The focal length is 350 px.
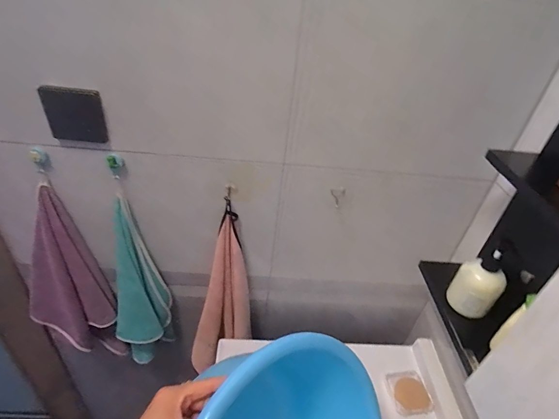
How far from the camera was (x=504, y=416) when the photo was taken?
397mm

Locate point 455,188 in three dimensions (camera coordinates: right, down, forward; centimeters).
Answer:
(35.1, -4.2, 69.1)

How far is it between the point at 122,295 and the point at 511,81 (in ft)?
2.742

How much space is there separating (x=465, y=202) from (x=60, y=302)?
36.01 inches

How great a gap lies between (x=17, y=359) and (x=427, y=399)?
1427 millimetres

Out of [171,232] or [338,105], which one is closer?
[338,105]

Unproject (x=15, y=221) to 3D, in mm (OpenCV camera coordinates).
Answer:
(-618, 28, 812)

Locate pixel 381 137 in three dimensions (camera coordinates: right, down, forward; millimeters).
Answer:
(191, -135, 649)

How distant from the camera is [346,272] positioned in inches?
31.51

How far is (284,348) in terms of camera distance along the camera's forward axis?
0.447 metres

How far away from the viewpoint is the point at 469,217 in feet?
2.334

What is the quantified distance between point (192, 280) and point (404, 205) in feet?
1.701

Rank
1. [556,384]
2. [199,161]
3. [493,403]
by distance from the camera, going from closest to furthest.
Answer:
[556,384] → [493,403] → [199,161]

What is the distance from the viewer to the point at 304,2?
48.2 cm

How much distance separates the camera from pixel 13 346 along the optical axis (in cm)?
128.7

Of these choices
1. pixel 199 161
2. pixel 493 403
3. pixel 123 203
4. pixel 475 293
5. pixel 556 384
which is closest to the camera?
pixel 556 384

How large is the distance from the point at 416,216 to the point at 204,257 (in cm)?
48.8

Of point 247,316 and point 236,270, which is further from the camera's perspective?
point 247,316

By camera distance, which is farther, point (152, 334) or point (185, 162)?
point (152, 334)

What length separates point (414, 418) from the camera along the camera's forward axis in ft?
2.359

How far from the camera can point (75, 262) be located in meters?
0.774

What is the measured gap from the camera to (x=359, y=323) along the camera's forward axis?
0.891 metres

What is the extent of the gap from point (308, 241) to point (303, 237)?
0.052 feet
